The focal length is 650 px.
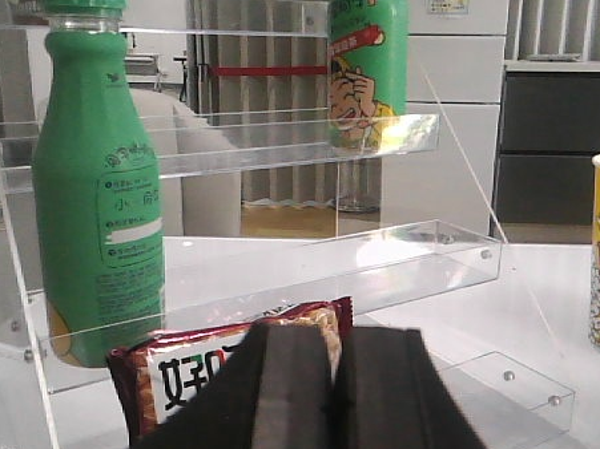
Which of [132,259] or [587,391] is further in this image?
[587,391]

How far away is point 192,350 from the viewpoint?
1.127 ft

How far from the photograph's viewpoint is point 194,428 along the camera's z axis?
83 millimetres

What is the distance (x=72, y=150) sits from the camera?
1.131 ft

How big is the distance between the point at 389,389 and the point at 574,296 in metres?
0.72

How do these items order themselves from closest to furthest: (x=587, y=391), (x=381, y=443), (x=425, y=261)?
(x=381, y=443)
(x=425, y=261)
(x=587, y=391)

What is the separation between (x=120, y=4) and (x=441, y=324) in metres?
0.46

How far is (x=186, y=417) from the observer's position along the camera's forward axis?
0.09m

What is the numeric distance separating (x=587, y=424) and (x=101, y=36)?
0.43 metres

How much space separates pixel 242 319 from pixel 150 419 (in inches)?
3.09

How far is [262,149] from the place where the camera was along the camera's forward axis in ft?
1.58

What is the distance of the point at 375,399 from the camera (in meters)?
0.09

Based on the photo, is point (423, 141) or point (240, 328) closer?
point (240, 328)

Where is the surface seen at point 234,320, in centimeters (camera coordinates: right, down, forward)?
(-3.8, 5.6, 38.3)

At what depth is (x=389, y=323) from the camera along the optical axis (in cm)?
67.4

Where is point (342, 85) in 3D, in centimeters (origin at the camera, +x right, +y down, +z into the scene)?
(3.4, -11.1, 51.8)

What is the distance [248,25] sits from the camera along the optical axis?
535mm

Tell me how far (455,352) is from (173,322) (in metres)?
0.33

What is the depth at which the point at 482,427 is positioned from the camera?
491 mm

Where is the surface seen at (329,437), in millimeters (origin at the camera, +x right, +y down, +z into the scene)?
(4, 28, 86)

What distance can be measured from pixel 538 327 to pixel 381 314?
0.530ft

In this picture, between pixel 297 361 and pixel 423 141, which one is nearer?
pixel 297 361

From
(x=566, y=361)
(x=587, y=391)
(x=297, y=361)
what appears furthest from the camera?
(x=566, y=361)
